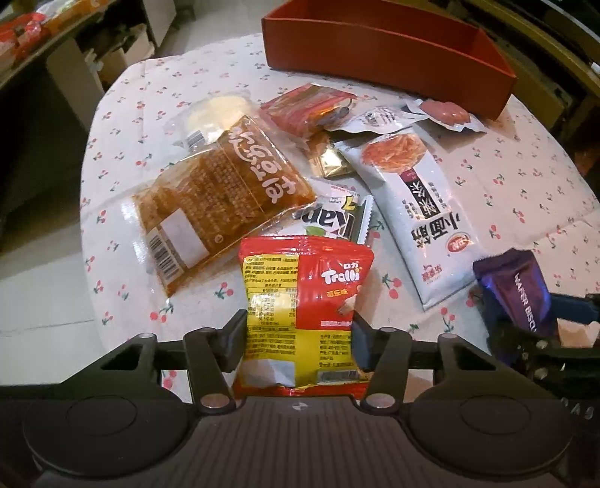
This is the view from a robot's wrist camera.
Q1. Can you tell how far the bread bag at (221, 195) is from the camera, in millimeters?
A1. About 166 millimeters

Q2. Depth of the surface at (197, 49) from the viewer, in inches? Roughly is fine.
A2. About 13 inches

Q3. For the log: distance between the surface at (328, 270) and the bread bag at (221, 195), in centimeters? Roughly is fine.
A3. About 8 centimeters

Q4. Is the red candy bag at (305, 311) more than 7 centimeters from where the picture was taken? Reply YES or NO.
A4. YES

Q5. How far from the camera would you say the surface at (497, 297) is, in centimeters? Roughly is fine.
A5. About 15 centimeters

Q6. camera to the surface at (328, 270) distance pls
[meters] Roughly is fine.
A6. About 0.14 meters

